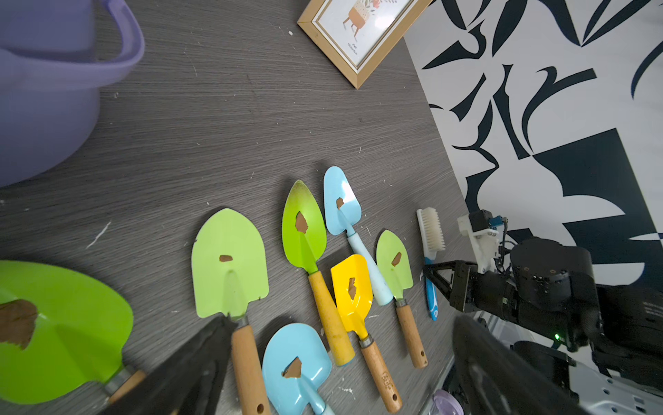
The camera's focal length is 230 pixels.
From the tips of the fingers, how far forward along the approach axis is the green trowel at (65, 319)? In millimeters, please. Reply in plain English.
The green trowel at (65, 319) lies ahead of the gripper tips, along the gripper axis, by 48 mm.

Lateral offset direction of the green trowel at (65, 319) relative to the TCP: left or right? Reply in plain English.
Relative to the gripper, the green trowel at (65, 319) is on the left.

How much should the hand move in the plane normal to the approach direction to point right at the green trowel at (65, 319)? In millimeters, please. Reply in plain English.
The sideways and vertical offset from the gripper's axis to the green trowel at (65, 319) is 191 mm left and 55 mm down.

